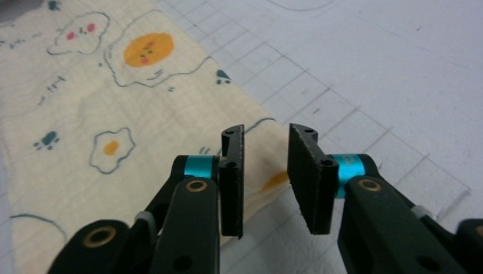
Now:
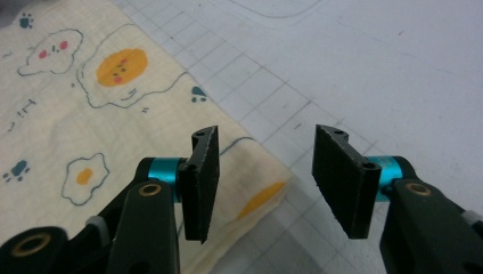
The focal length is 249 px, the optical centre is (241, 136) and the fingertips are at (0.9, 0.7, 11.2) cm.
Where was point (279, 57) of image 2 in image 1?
[299, 47]
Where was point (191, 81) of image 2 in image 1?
[216, 65]
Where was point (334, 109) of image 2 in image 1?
[352, 96]
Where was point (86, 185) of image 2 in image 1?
[112, 156]
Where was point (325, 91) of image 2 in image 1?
[343, 80]
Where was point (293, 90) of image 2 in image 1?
[312, 78]
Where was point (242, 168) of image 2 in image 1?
[265, 147]
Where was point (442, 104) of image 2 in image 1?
[457, 95]
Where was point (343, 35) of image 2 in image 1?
[362, 29]
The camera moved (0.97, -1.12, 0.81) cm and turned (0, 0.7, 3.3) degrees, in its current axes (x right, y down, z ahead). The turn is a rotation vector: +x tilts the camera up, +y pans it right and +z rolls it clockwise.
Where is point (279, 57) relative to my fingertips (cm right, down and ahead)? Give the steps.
Same point in image 1: (299, 47)
Lens distortion: small
Without the rotation = (299, 47) rotated by (0, -0.7, -3.3) degrees = (291, 44)
Shift in y = 44 - 57 = -13 px
Pixels from centre = 44 - 136 = -92 px
Depth = (focal length · move down - pixels from centre · move ahead) / shift = (249 · (-1.12) - (-92) · 0.81) / (-13) = (-278.88 - (-74.52)) / (-13) = -204.36 / (-13) = 15.7 cm
Right of the camera = (x - centre x) · depth / focal length = (279 - 241) · 15.7 / 249 = 2.4 cm
Down from the camera = (y - centre y) · depth / focal length = (57 - 136) · 15.7 / 249 = -5.0 cm
From the fingertips = (right, down, depth) - fingertips = (2.4, -5.0, 15.7) - (0.9, 0.7, 11.2) = (1.5, -5.7, 4.5) cm
Is that point where the fingertips would close? no
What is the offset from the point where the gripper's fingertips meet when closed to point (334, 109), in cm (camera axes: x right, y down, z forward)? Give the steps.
Same point in image 1: (352, 96)
Lens distortion: small
Without the rotation = (352, 96) rotated by (0, -0.7, -3.3) degrees = (346, 90)
Shift in y = 90 - 109 = -19 px
Pixels from centre = 90 - 136 = -46 px
Depth = (focal length · move down - pixels from centre · move ahead) / shift = (249 · (-1.12) - (-46) · 0.81) / (-19) = (-278.88 - (-37.26)) / (-19) = -241.62 / (-19) = 12.7 cm
Right of the camera = (x - centre x) · depth / focal length = (334 - 241) · 12.7 / 249 = 4.7 cm
Down from the camera = (y - centre y) · depth / focal length = (109 - 136) · 12.7 / 249 = -1.4 cm
From the fingertips = (right, down, depth) - fingertips = (4.7, -1.4, 12.7) - (0.9, 0.7, 11.2) = (3.8, -2.1, 1.5) cm
Is that point where the fingertips would close? no
